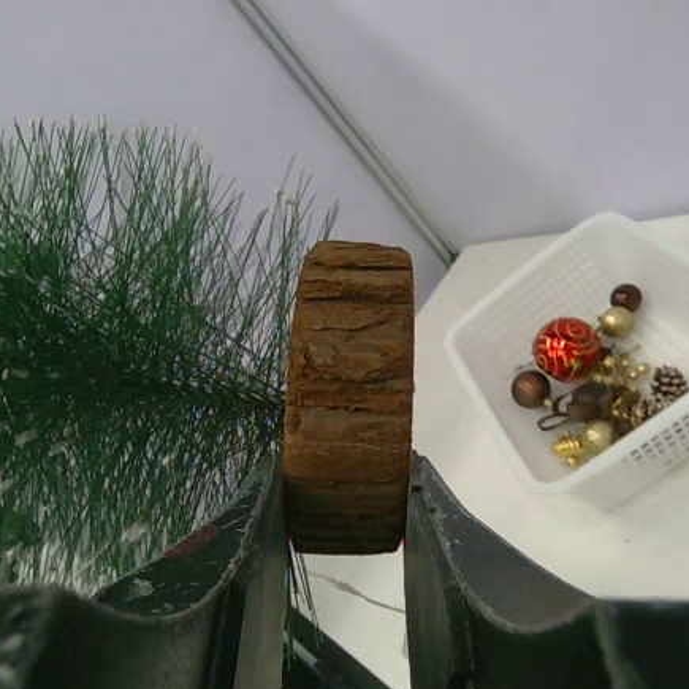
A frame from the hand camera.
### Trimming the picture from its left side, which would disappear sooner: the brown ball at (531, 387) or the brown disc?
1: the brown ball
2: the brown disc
2: the brown disc

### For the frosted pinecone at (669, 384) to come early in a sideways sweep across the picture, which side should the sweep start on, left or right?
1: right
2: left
1: right

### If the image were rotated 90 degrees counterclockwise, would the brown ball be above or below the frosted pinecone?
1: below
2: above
1: below

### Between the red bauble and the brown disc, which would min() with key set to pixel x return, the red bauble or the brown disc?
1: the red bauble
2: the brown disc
2: the brown disc

